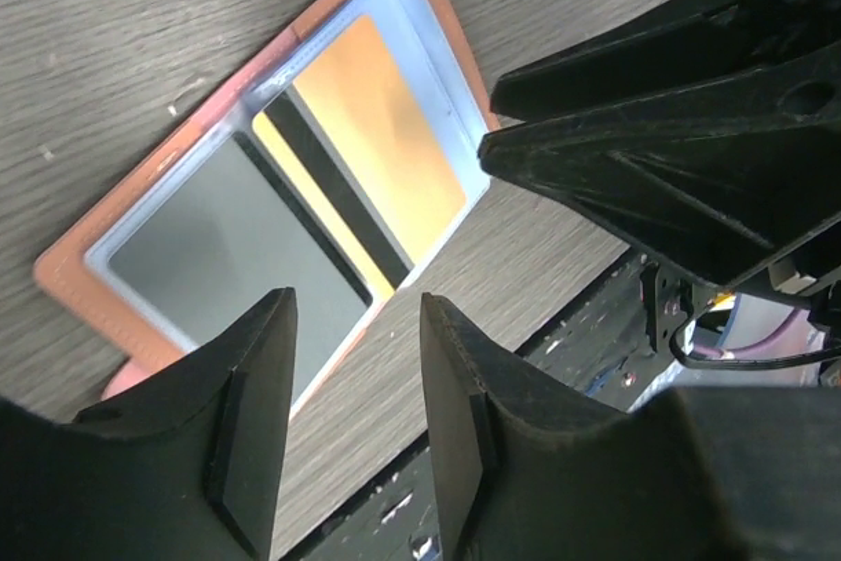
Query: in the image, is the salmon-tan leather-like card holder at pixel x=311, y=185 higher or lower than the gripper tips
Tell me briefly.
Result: In the image, the salmon-tan leather-like card holder at pixel x=311, y=185 appears higher than the gripper tips.
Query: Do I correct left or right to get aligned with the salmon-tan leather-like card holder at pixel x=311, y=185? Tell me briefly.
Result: Looks like left.
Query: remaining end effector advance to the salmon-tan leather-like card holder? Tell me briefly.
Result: 0.052 m forward.
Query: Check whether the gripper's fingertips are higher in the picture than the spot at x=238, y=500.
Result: Yes.
